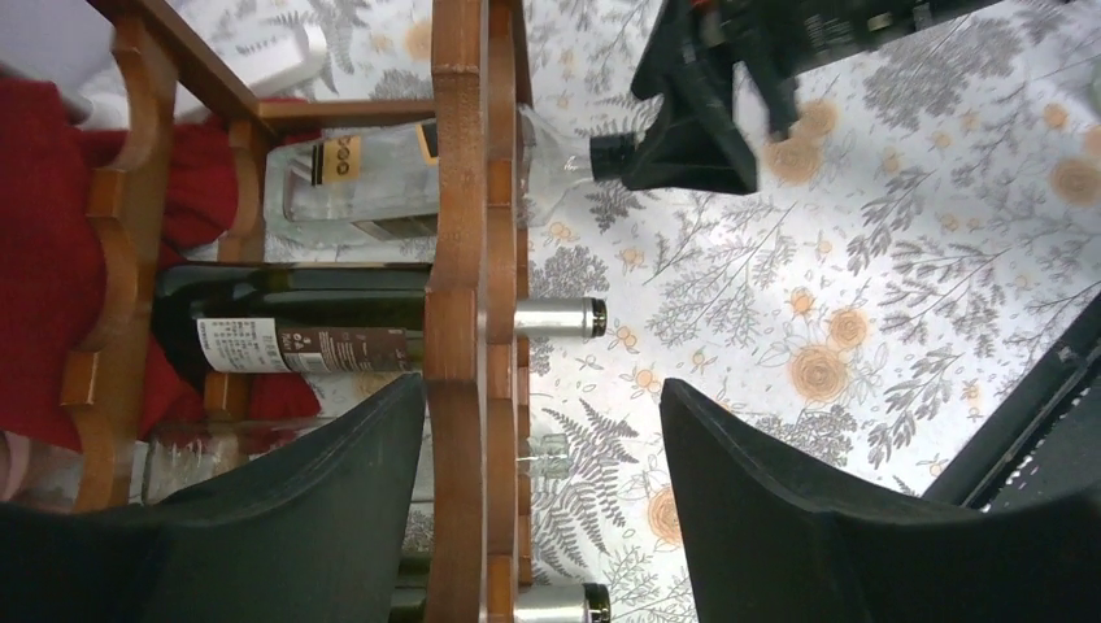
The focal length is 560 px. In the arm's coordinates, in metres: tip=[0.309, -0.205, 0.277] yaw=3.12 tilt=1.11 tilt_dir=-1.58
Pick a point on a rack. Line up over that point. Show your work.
Rack: pixel (475, 353)
Going straight down, the gripper lands at: (556, 429)
Offset right in the picture ≈ -0.020 m
Offset up in the picture ≈ 0.011 m
Picture right, in the arm's axes = (cos(yaw), sin(yaw)) = (cos(3.12), sin(3.12)) = (-1.000, 0.022)
Picture up, in the arm's axes = (-sin(yaw), cos(yaw)) = (-0.022, -1.000)
Move = offset right * picture right + offset up * picture up = -0.020 * (-1.000, 0.022) + 0.011 * (-0.022, -1.000) = (0.020, -0.011) m
New position = tip + move = (0.309, -0.205) + (0.020, -0.011) = (0.329, -0.216) m
Length of the move = sqrt(0.020^2 + (-0.011)^2) = 0.023 m
Lined up before moving (within 0.02 m)? 0.023 >= 0.02, so no
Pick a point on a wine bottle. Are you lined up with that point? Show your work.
Wine bottle: pixel (249, 318)
Going straight down, the gripper lands at: (556, 429)
Offset right in the picture ≈ -0.188 m
Offset up in the picture ≈ 0.062 m
Picture right, in the arm's axes = (cos(yaw), sin(yaw)) = (cos(3.12), sin(3.12)) = (-1.000, 0.022)
Picture up, in the arm's axes = (-sin(yaw), cos(yaw)) = (-0.022, -1.000)
Move = offset right * picture right + offset up * picture up = -0.188 * (-1.000, 0.022) + 0.062 * (-0.022, -1.000) = (0.187, -0.066) m
New position = tip + move = (0.309, -0.205) + (0.187, -0.066) = (0.496, -0.271) m
Length of the move = sqrt(0.187^2 + (-0.066)^2) = 0.198 m
Lined up (within 0.02 m)? 0.198 >= 0.02, so no
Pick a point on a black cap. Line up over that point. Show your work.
Black cap: pixel (613, 146)
Going straight down, the gripper lands at: (556, 429)
Offset right in the picture ≈ 0.036 m
Offset up in the picture ≈ 0.170 m
Picture right, in the arm's axes = (cos(yaw), sin(yaw)) = (cos(3.12), sin(3.12)) = (-1.000, 0.022)
Picture up, in the arm's axes = (-sin(yaw), cos(yaw)) = (-0.022, -1.000)
Move = offset right * picture right + offset up * picture up = 0.036 * (-1.000, 0.022) + 0.170 * (-0.022, -1.000) = (-0.040, -0.169) m
New position = tip + move = (0.309, -0.205) + (-0.040, -0.169) = (0.269, -0.374) m
Length of the move = sqrt((-0.040)^2 + (-0.169)^2) = 0.174 m
Lined up before moving (within 0.02 m)? 0.174 >= 0.02, so no
